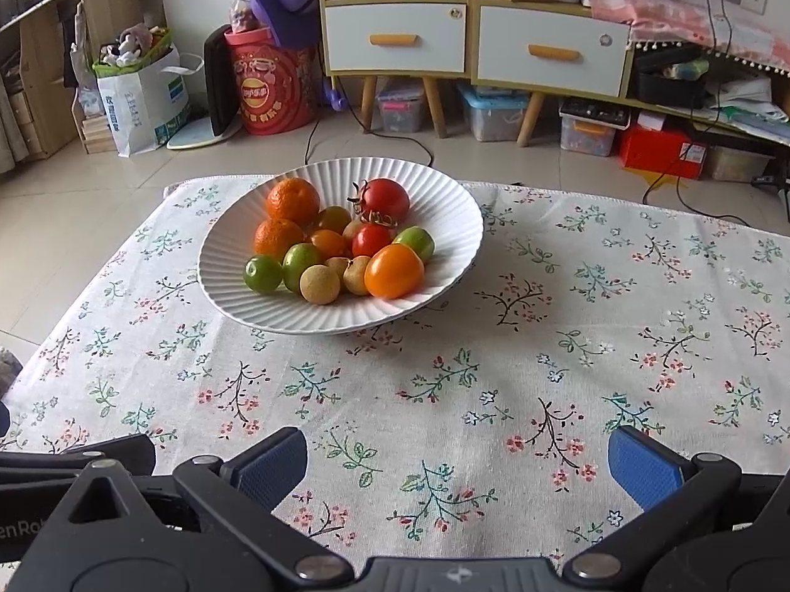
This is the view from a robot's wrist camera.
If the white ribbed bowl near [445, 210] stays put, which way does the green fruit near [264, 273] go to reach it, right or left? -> right
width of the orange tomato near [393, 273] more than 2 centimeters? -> yep
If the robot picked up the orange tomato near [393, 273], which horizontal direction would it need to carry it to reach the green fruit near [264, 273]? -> left
